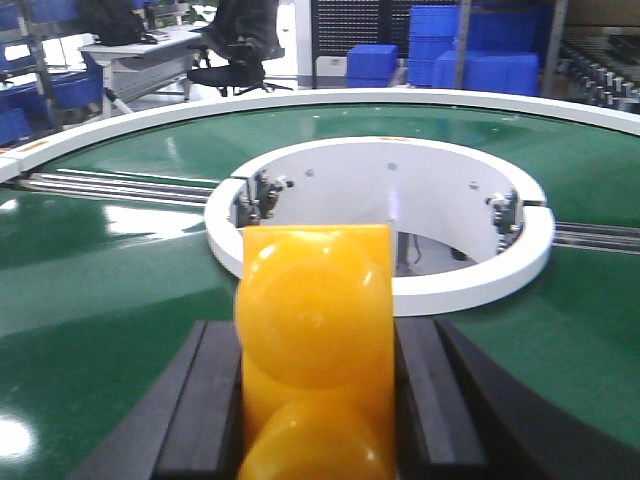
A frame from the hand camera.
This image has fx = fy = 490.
Checking the spot at (510, 32) against the yellow studded brick @ (315, 299), the one with less depth is the yellow studded brick @ (315, 299).
The photo places the spot at (432, 361) at a depth of 0.101 metres.
Comparing the spot at (494, 119) with the spot at (383, 176), the nearer to the camera is the spot at (383, 176).
Measured from the camera, the spot at (76, 98) sits behind the spot at (591, 277) by 2.734 metres.
The estimated depth of the spot at (287, 338) from the camera is 0.093 metres.
